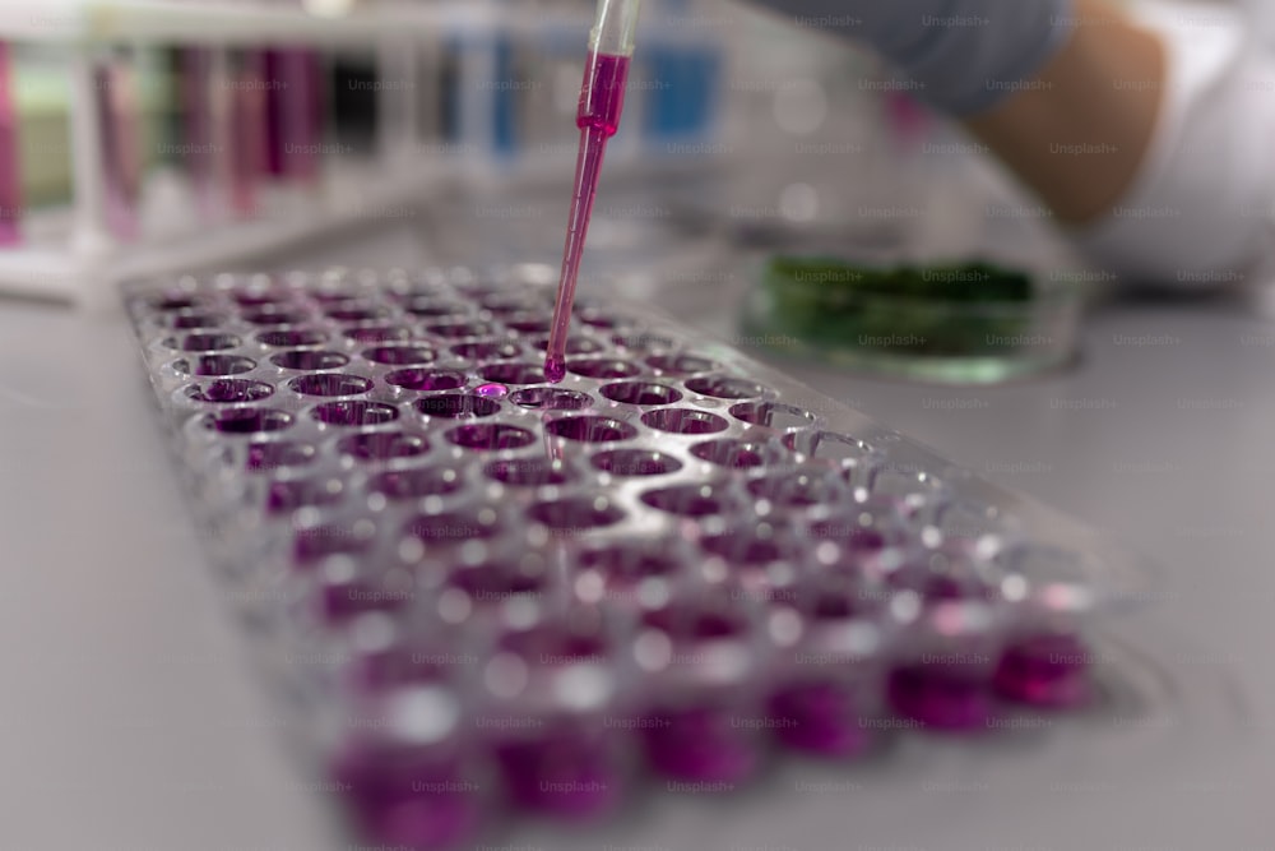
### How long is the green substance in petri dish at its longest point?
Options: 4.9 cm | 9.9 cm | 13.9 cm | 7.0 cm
7.0 cm

